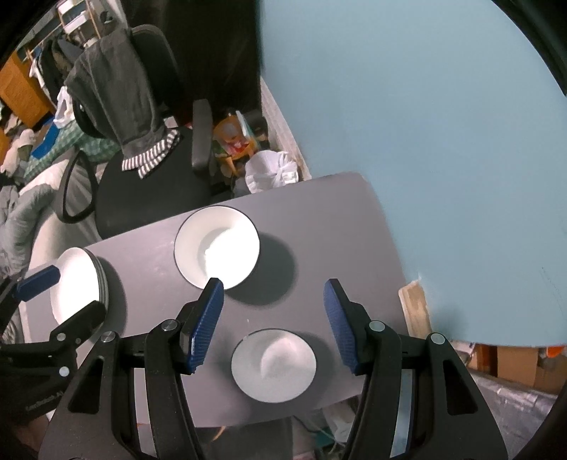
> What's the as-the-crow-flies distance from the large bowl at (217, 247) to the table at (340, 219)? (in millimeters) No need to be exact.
195
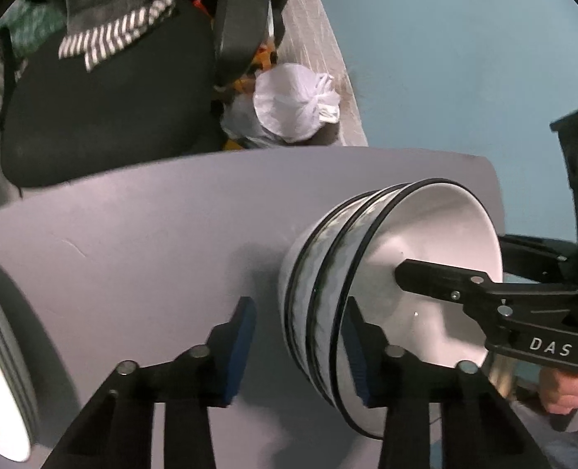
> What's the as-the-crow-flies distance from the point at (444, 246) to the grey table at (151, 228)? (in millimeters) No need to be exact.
157
